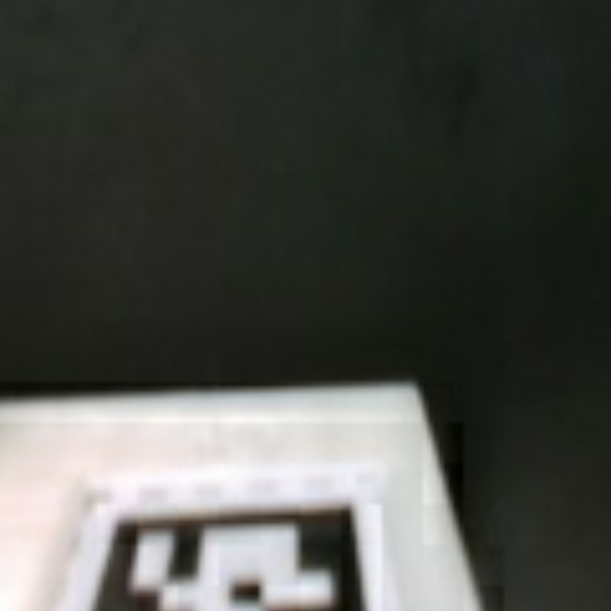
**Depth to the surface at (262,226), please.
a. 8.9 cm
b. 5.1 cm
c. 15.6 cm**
a.

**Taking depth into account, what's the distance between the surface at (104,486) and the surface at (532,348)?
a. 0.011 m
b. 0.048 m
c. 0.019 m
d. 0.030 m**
b.

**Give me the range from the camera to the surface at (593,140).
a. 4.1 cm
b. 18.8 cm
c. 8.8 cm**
c.

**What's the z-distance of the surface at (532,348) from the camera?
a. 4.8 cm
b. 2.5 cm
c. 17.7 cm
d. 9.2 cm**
d.

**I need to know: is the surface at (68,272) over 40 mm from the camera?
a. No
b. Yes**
b.

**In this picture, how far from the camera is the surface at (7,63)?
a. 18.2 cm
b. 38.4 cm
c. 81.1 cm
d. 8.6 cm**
d.

